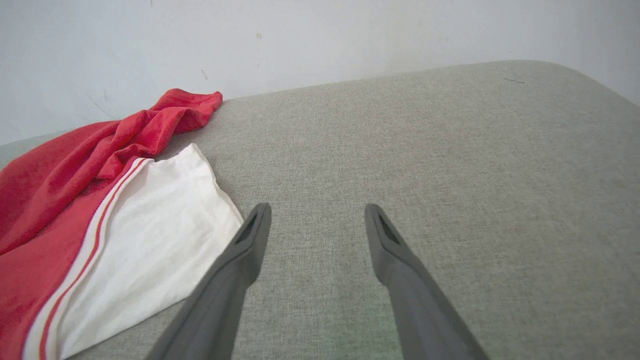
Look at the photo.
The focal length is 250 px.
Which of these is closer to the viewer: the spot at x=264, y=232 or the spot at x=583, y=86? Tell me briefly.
The spot at x=264, y=232, I think.
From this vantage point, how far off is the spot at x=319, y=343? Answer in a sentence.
The spot at x=319, y=343 sits about 4.8 inches away.
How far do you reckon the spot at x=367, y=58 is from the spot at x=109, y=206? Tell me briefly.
About 16.8 inches apart.
